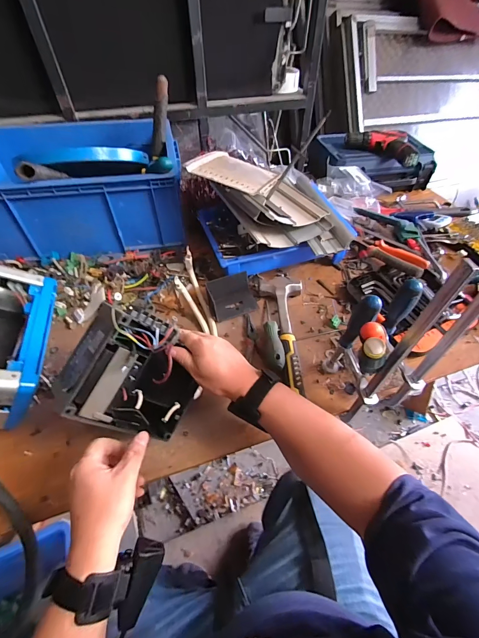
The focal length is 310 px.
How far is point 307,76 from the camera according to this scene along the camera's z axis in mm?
934

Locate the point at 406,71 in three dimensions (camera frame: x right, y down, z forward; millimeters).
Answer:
(812, -1205, 1472)

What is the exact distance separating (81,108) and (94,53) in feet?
0.421

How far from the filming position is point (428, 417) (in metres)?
1.148

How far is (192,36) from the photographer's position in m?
0.790

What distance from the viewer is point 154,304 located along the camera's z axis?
2.112ft

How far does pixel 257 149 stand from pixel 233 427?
3.759ft

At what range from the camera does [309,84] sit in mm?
942

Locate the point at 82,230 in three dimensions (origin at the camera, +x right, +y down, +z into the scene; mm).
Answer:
(-345, -194, 693)

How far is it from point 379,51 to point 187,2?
110.4 centimetres

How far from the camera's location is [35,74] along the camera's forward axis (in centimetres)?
76.6

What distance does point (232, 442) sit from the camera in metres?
0.484

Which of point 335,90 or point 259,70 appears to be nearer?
point 259,70

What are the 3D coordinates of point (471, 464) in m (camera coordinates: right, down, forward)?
(0.790, 0.497, 1.011)

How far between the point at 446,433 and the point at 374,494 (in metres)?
1.032

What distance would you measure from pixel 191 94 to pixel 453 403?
1.407 m

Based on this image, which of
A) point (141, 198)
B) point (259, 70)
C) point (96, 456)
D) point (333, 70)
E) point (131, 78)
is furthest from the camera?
point (333, 70)

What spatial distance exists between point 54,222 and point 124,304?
240 millimetres

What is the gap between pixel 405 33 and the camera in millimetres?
1390

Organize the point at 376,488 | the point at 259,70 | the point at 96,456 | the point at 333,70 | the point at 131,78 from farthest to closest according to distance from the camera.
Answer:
the point at 333,70 → the point at 259,70 → the point at 131,78 → the point at 96,456 → the point at 376,488

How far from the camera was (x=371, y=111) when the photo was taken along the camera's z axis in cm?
154.1

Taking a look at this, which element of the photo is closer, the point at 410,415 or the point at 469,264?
the point at 469,264

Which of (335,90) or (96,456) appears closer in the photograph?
(96,456)
